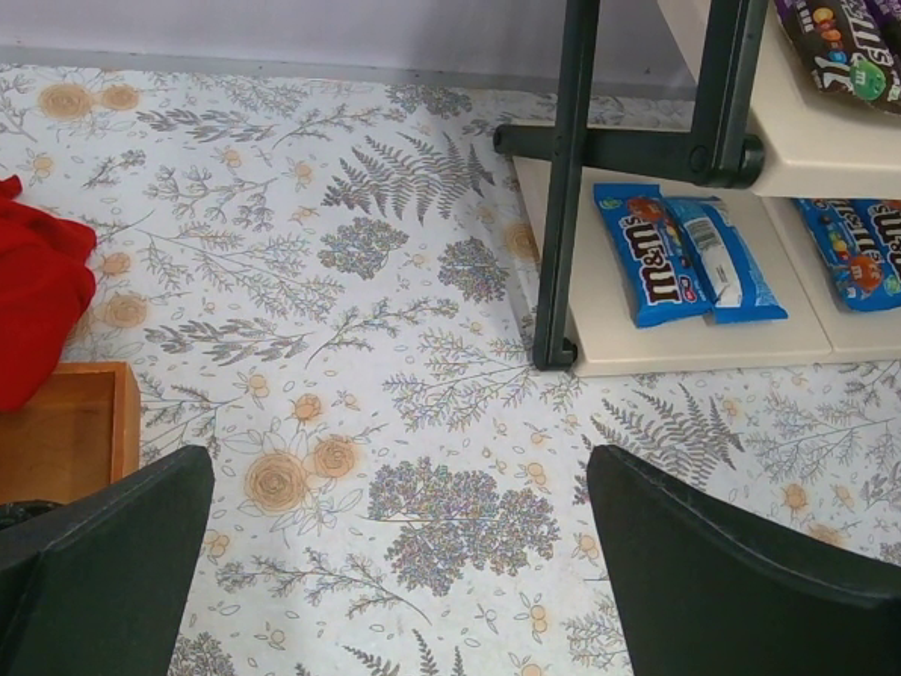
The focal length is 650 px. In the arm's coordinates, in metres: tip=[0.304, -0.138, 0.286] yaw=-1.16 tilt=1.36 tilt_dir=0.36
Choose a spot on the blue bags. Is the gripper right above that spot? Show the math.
Blue bags: at (653, 251)
Going straight down, the gripper lands at: (309, 609)
Offset right in the picture ≈ 0.242 m
Offset up in the picture ≈ 0.263 m
Picture right, in the arm's axes = (cos(yaw), sin(yaw)) = (cos(-1.16), sin(-1.16)) = (0.399, -0.917)
Picture up, in the arm's axes = (-sin(yaw), cos(yaw)) = (0.917, 0.399)
Move = offset right × picture right + offset up × picture up = 0.242 × (0.399, -0.917) + 0.263 × (0.917, 0.399) = (0.338, -0.117) m
Goal = tip + move = (0.304, -0.138) + (0.338, -0.117) = (0.642, -0.255) m
Length of the move = √(0.338² + (-0.117)²) = 0.358 m
Lined up (within 0.02 m)? 0.358 ≥ 0.02, so no
